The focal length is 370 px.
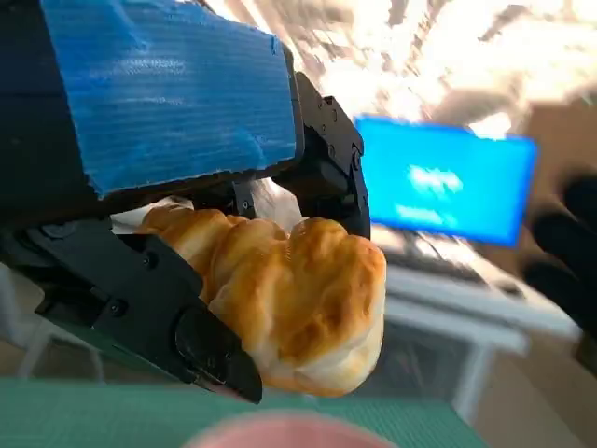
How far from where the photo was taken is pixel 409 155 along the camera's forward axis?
3.876ft

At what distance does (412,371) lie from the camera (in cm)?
118.0

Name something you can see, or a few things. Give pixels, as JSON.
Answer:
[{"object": "roll", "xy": [288, 304]}]

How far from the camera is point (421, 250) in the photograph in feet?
4.202

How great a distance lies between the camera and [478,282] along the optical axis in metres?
1.124

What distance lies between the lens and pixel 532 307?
1024 millimetres

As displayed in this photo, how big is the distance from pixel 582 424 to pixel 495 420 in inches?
21.05

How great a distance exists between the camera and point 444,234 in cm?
118.9

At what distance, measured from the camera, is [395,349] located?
117.2 centimetres

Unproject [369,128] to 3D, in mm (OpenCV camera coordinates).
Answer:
(236, -319, 1189)

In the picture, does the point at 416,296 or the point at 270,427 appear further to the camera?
the point at 416,296

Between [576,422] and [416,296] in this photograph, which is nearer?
[416,296]

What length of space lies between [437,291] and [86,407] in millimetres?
912

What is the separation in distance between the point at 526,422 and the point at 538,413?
16.3 centimetres

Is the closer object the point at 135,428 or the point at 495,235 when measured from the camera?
the point at 135,428

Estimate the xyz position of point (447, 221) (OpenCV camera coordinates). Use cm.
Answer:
(48.5, -1.5, 118.2)

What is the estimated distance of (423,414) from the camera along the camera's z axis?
18.74 inches

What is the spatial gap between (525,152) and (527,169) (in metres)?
0.052
